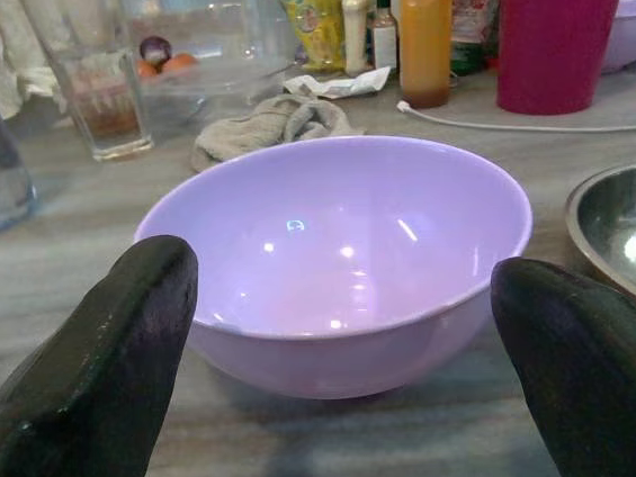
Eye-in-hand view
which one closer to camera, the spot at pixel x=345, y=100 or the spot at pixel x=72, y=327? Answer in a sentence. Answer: The spot at pixel x=72, y=327 sits closer.
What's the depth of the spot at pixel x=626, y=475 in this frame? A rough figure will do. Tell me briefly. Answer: Somewhere near 6 cm.
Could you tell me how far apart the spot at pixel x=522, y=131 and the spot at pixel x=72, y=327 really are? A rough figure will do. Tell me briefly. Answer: Roughly 38 cm.
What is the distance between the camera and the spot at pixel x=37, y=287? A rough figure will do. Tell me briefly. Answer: About 26 cm.
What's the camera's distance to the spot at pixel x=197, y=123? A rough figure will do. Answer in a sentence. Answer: I'd estimate 46 cm.
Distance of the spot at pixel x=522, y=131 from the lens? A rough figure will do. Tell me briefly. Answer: Around 37 cm.
